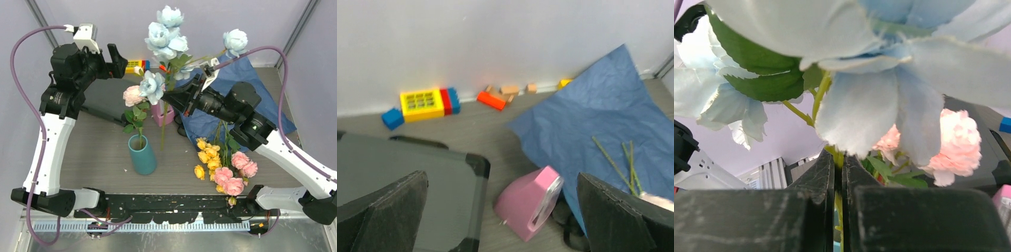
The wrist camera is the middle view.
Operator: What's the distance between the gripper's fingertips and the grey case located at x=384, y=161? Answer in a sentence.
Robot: The straight-line distance between the gripper tips and the grey case located at x=384, y=161 is 39.7 cm.
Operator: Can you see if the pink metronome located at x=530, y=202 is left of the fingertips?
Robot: nope
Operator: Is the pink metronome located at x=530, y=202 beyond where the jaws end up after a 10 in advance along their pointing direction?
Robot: nope
